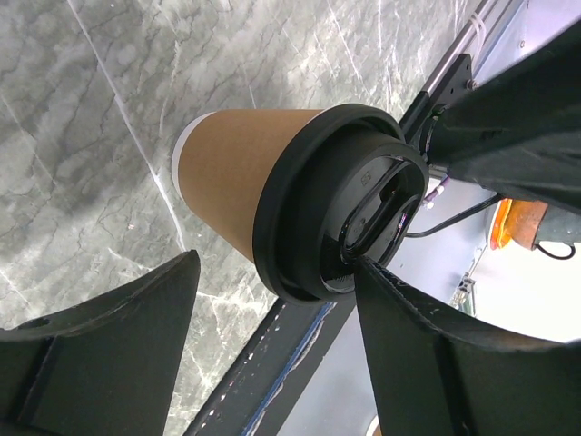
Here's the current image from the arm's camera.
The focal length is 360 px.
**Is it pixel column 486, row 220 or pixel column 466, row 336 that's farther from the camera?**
Pixel column 486, row 220

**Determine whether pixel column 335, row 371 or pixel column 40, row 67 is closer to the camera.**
Pixel column 40, row 67

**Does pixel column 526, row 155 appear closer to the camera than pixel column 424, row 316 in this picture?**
No

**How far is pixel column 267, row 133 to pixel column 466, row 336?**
Approx. 101 millimeters

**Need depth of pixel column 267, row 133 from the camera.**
Approx. 140 millimeters

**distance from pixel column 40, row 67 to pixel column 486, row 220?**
Approx. 755 millimeters

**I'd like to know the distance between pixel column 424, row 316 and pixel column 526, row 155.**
Approx. 90 millimeters

